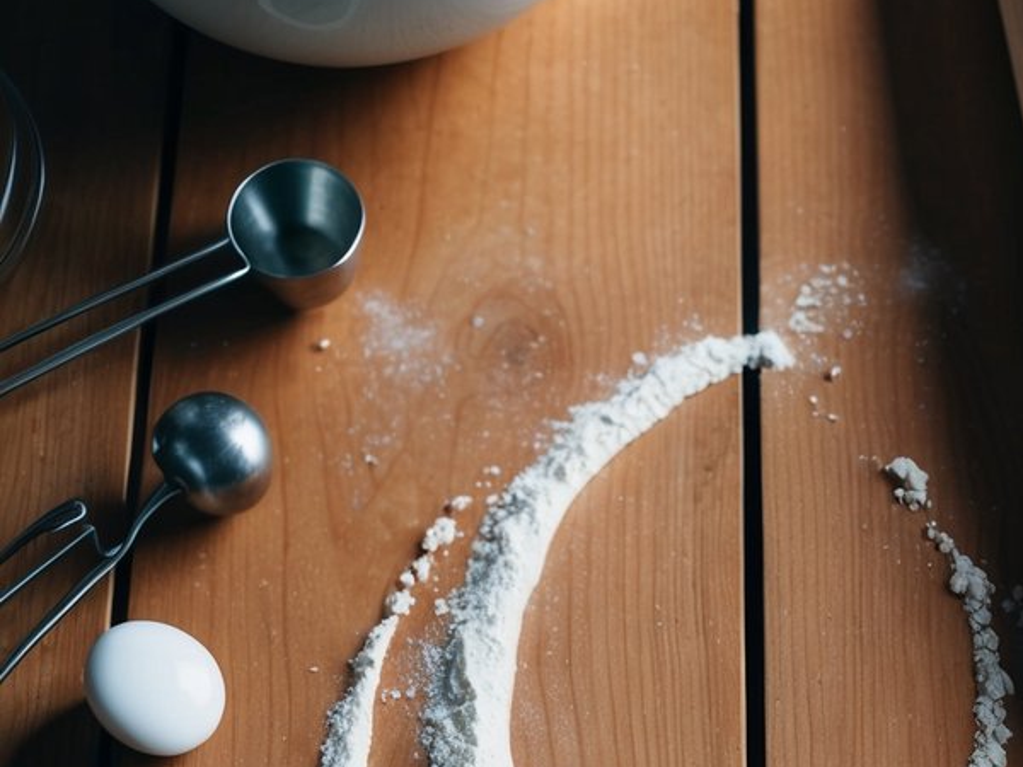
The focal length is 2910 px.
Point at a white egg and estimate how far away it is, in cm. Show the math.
Position in the image: (154, 687)
Edge pixels: (96, 641), (213, 732)
Size in the image = sqrt((213 - 96)^2 + (732 - 641)^2) = 148 px
Actual size ≈ 3.4 cm
Depth = focal length * actual size / size in the image = 2910 * 3.4 / 148 = 66.9 cm
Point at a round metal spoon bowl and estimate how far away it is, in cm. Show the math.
Position in the image: (297, 229)
Edge pixels: (271, 162), (326, 300)
Size in the image = sqrt((326 - 271)^2 + (300 - 162)^2) = 149 px
Actual size ≈ 3.7 cm
Depth = focal length * actual size / size in the image = 2910 * 3.7 / 149 = 72.3 cm
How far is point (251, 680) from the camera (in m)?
0.686
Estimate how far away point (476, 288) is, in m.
0.728
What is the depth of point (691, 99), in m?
0.753
